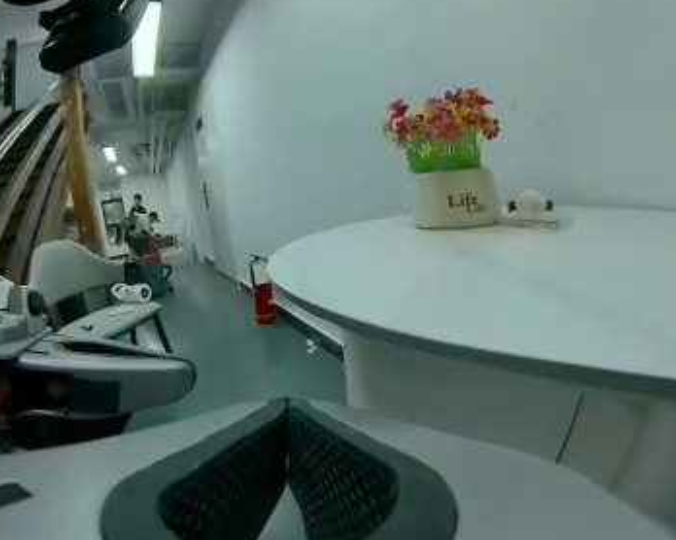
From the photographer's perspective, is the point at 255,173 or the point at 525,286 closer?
the point at 525,286

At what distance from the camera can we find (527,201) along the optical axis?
1.334ft

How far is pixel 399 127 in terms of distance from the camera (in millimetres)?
406

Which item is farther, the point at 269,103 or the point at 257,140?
the point at 257,140

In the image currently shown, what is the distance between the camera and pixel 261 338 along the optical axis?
71.28 inches

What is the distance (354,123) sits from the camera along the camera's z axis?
3.231 ft

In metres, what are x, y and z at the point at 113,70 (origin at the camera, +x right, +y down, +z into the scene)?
(-2.412, -2.223, 2.259)

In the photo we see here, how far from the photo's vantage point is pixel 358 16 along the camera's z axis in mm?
806

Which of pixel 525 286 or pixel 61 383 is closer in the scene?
pixel 61 383

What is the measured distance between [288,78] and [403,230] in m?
1.251

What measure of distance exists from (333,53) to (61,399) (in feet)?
4.075

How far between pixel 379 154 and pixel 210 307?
2.062m

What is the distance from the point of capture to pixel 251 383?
135.6 cm

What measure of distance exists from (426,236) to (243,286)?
2.635 m

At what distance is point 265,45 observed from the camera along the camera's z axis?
1348 mm

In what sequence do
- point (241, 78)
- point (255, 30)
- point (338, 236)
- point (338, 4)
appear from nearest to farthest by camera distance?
1. point (338, 236)
2. point (338, 4)
3. point (255, 30)
4. point (241, 78)

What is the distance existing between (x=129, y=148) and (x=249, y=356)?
3.911 metres

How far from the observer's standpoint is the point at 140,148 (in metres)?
3.553

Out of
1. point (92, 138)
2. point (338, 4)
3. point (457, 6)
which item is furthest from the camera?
point (92, 138)

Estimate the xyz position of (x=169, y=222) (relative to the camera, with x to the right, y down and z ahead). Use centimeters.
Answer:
(-257.7, -73.2, 402.1)

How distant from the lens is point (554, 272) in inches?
7.31

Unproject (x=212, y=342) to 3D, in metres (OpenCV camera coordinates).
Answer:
(-0.806, 0.485, 1.774)

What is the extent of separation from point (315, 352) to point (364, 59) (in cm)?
140.2
